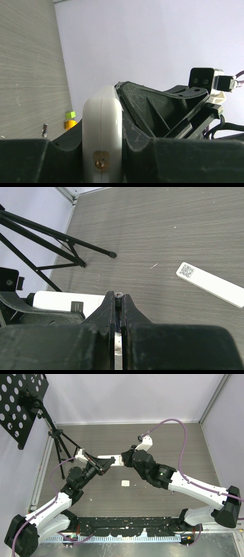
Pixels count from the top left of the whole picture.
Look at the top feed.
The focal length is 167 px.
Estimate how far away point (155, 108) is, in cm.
19.6
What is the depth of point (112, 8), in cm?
78.2
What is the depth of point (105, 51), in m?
0.790
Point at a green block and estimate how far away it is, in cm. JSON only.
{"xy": [69, 114], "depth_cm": 70.5}
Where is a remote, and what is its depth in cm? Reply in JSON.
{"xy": [102, 116], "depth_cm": 6.5}
